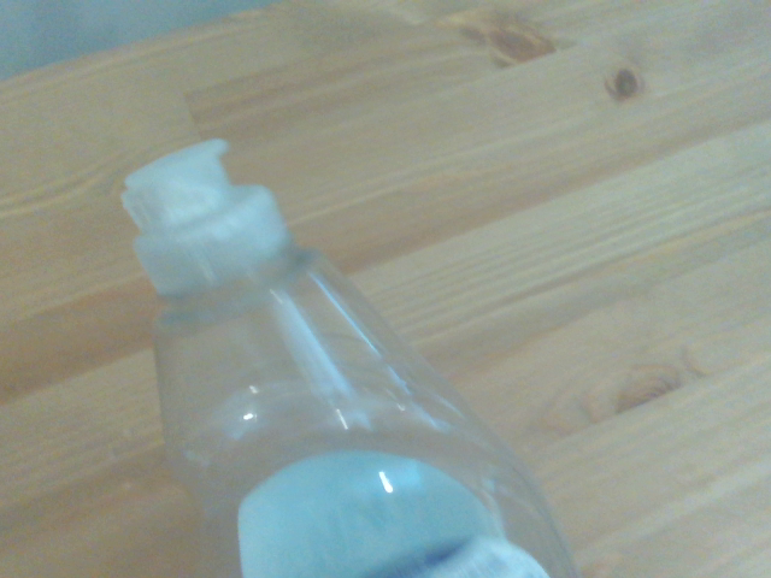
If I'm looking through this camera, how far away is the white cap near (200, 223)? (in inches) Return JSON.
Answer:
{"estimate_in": 13}
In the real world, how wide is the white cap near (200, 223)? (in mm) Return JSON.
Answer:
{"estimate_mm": 69}
